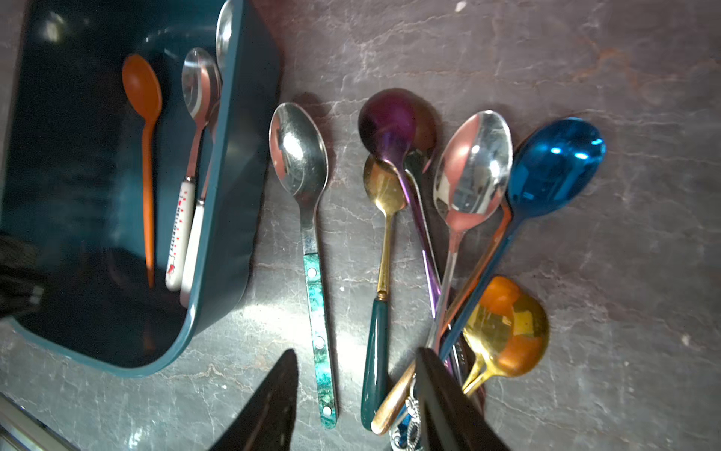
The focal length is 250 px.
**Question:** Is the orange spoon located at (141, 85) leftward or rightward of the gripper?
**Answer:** Left.

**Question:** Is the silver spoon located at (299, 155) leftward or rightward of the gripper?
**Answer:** Left.

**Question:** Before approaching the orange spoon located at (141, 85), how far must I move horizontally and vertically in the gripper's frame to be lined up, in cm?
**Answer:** 17.7 centimetres to the left, 8.8 centimetres up.

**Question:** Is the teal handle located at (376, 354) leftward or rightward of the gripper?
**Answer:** Right.

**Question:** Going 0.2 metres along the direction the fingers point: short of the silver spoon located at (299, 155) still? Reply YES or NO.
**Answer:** NO.

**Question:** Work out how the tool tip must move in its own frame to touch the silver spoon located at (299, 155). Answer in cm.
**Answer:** 4.1 centimetres to the left, 4.7 centimetres up, 11.3 centimetres forward.

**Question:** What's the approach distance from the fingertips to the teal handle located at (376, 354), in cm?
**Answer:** ~5.2 centimetres.

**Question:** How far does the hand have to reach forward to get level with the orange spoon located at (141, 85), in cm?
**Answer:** ~16.6 centimetres.

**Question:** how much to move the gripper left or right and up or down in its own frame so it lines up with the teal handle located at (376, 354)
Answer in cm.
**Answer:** 1.3 centimetres to the right, 6.3 centimetres down.

